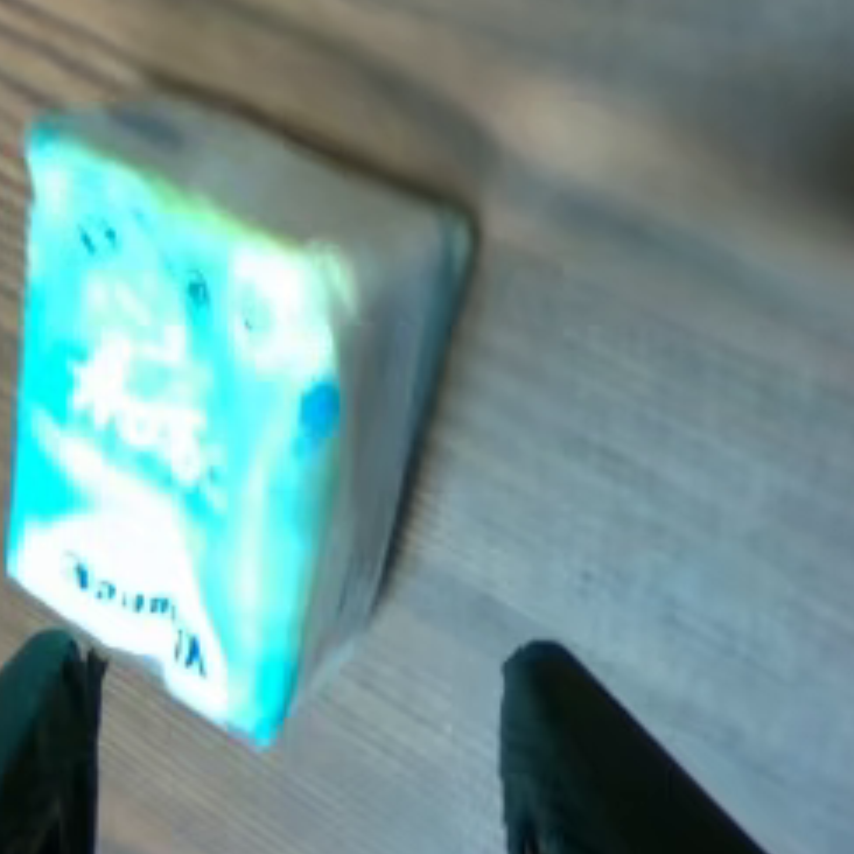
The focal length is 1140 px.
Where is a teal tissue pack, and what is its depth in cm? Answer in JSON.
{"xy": [243, 271], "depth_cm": 11.7}
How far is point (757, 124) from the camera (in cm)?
11.8
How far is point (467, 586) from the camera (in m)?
0.16
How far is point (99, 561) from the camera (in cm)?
14.0
